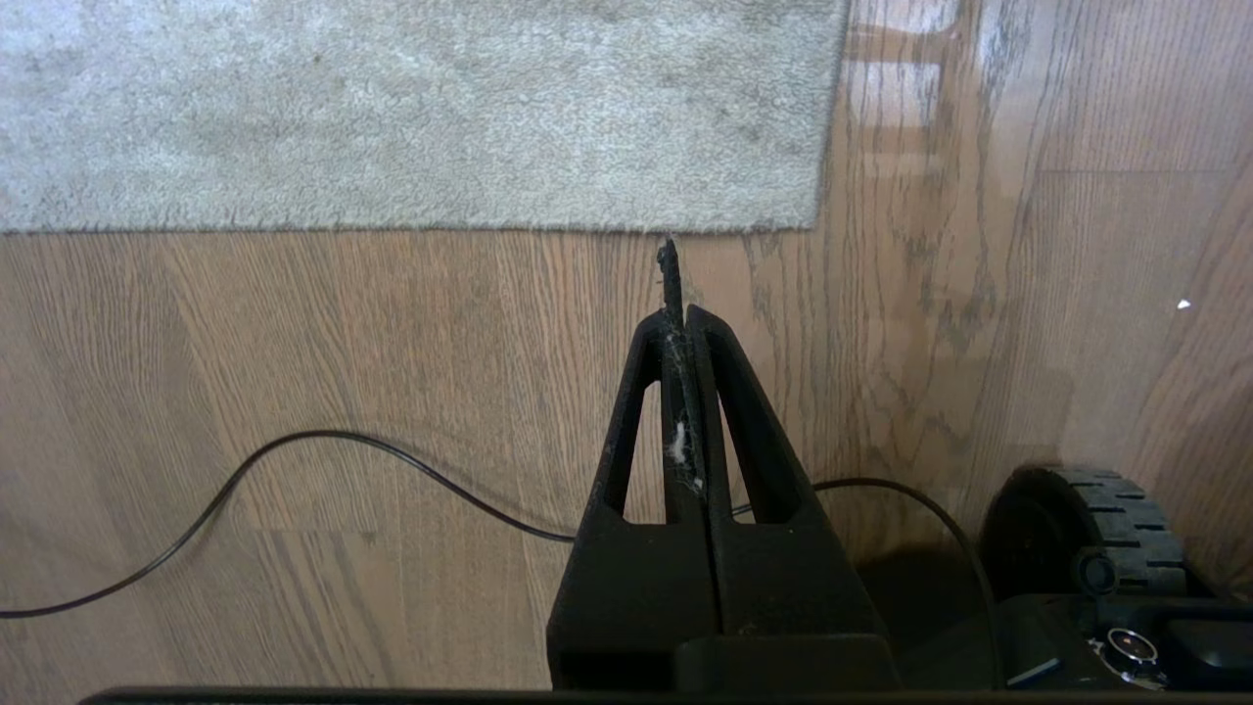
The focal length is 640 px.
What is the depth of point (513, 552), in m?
0.578
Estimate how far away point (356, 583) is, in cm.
60.1
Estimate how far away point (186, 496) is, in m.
0.571
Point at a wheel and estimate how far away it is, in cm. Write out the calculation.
Location: (1068, 510)
Edges: (982, 533), (1169, 530)
Size in pixels = √((1169 - 982)² + (533 - 530)²) = 187 px
Actual size ≈ 13.7 cm
Distance = focal length × actual size / size in pixels = 640 × 13.7 / 187 = 46.9 cm
